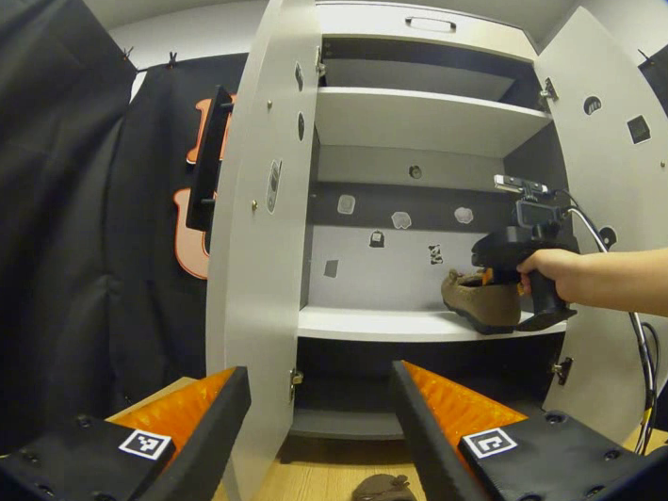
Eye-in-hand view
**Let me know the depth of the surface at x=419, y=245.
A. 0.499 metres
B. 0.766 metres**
B. 0.766 metres

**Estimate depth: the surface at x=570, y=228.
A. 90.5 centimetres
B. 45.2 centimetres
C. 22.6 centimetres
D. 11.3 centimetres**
B. 45.2 centimetres

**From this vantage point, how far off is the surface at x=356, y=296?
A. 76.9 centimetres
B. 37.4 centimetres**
A. 76.9 centimetres

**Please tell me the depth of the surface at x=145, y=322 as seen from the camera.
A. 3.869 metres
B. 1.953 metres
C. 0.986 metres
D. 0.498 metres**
C. 0.986 metres

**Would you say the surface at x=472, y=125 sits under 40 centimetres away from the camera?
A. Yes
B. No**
B. No

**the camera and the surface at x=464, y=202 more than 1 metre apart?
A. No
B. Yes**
A. No

